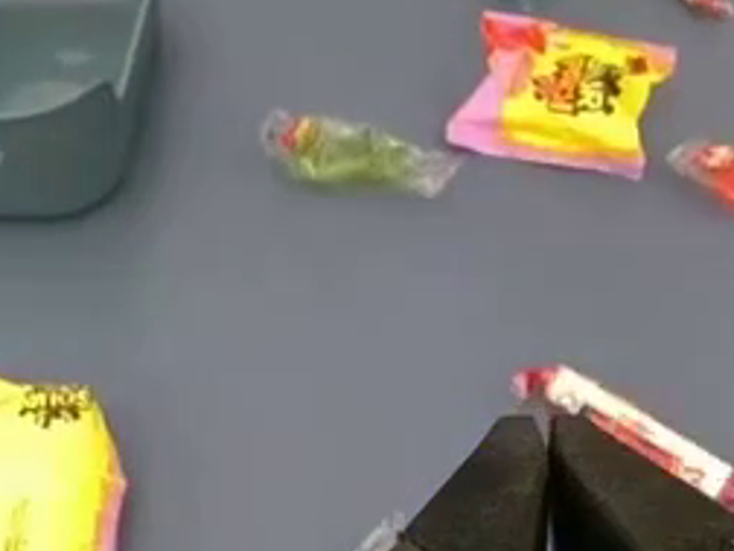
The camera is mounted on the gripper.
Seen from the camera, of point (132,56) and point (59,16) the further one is point (59,16).
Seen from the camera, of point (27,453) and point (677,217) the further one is point (677,217).
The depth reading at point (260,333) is 324mm.
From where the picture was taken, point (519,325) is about 324mm away.
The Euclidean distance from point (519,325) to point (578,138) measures 87mm.
